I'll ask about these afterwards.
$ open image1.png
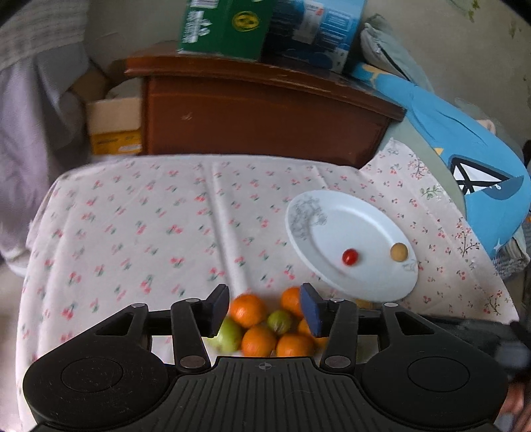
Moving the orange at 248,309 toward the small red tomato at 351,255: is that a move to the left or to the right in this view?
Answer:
right
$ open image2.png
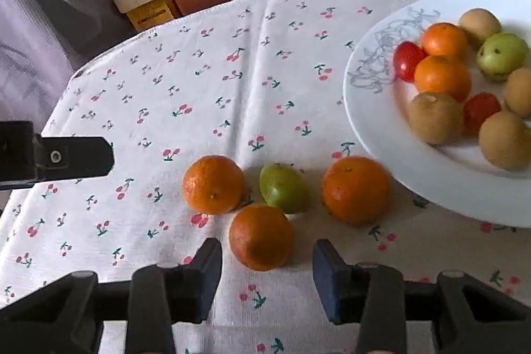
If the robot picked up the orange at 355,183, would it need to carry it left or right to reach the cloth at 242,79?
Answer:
left
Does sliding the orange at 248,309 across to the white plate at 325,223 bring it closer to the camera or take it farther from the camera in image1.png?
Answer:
farther
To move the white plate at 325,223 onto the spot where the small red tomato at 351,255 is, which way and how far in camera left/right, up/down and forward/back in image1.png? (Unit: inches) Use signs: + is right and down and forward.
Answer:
(0.8, 1.6, -2.2)
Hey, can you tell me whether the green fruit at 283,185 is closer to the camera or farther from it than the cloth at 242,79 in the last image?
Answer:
closer
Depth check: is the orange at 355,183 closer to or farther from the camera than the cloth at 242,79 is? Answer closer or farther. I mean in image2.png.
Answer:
closer
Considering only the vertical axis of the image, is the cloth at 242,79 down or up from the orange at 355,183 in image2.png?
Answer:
up
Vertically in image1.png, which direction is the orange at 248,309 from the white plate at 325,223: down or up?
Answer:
down
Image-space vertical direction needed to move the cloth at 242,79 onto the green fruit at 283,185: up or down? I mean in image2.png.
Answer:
down
